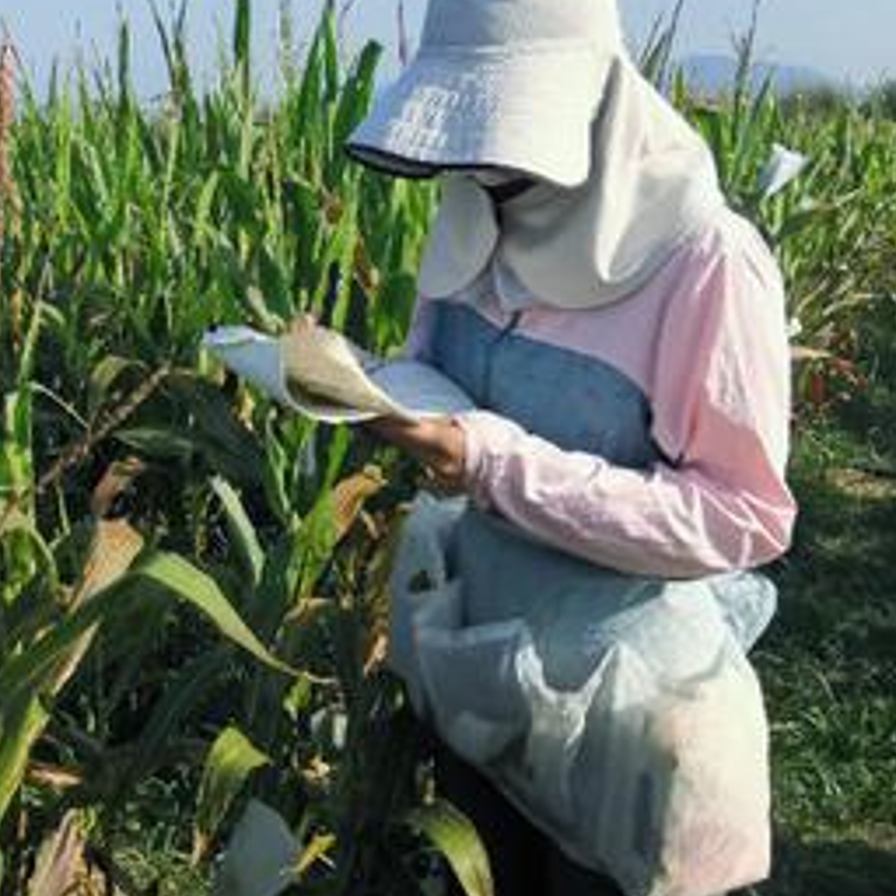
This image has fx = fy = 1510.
Determine the distance from the white bucket hat @ x=540, y=124 to the hat neck flap @ x=586, y=215.
0.10 meters
Where along the depth axis is the white bucket hat @ x=540, y=124, counting from the camera?
1.37 meters
How far apart are point x=698, y=533 and point x=575, y=323 in real space, point to point?
0.24 meters
How far does the hat neck flap lie from the point of view of this shot?
1.41 meters
